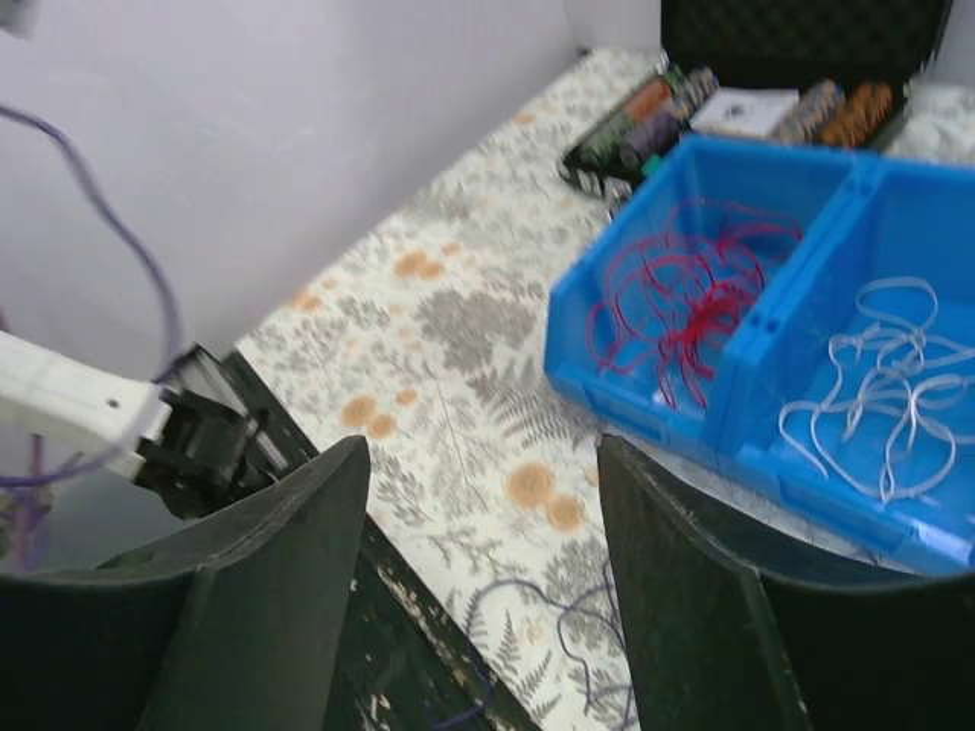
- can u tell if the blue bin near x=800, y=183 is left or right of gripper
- Right.
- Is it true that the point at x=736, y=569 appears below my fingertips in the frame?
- Yes.
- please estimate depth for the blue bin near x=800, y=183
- 46 cm.
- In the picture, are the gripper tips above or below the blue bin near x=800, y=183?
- Below.
